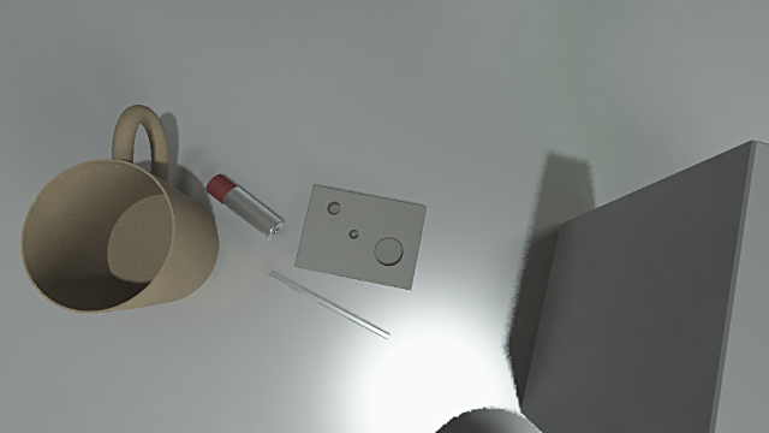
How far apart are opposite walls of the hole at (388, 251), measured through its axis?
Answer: 17 mm
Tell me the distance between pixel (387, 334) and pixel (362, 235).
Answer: 61 mm
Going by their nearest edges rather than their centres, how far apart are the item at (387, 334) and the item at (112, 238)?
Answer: 34 mm
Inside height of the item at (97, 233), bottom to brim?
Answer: 60 mm
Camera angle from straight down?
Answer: 10 deg
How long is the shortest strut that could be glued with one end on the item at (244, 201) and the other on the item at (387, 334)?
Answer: 19 mm
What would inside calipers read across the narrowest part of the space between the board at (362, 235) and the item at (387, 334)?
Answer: 9 mm
